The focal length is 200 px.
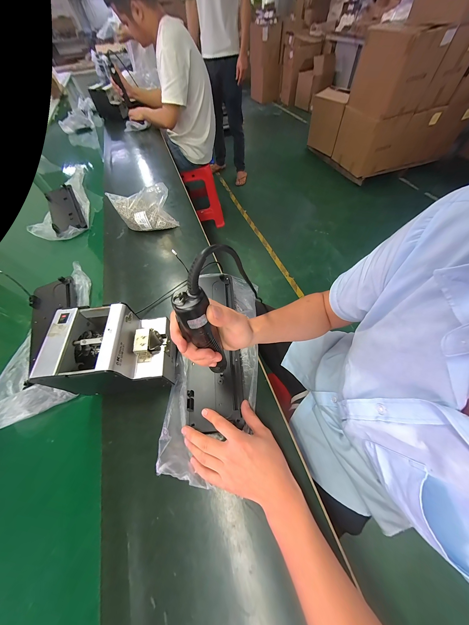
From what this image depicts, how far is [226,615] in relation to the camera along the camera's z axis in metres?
0.26

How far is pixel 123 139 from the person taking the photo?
137.8 centimetres

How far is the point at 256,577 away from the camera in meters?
0.28

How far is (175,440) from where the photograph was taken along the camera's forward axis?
0.36 m

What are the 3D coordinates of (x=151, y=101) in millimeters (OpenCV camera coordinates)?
(-508, -1287, 1209)

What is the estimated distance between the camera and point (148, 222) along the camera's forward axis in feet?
2.17

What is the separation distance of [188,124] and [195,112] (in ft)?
0.23

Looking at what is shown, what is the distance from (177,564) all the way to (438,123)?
3017 mm

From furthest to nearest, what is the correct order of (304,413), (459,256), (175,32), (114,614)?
(175,32) > (304,413) > (114,614) > (459,256)

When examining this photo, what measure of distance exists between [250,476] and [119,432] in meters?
0.26

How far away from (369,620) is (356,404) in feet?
0.75

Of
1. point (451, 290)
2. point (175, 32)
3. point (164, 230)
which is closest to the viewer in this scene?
point (451, 290)

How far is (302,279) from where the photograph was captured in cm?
140.5

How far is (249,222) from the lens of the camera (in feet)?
5.75

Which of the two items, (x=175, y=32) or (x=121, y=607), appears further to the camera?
(x=175, y=32)

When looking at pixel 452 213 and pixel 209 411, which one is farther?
pixel 209 411

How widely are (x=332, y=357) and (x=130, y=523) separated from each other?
1.596 ft

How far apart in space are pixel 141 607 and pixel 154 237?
802mm

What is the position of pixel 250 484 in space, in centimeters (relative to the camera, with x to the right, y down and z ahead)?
(2.4, 25.5, 29.5)

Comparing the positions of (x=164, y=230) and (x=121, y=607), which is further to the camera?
(x=164, y=230)

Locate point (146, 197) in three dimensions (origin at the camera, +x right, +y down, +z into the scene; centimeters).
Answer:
(-28.4, -36.9, 63.6)

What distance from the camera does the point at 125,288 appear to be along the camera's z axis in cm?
56.5

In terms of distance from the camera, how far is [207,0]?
4.146 ft
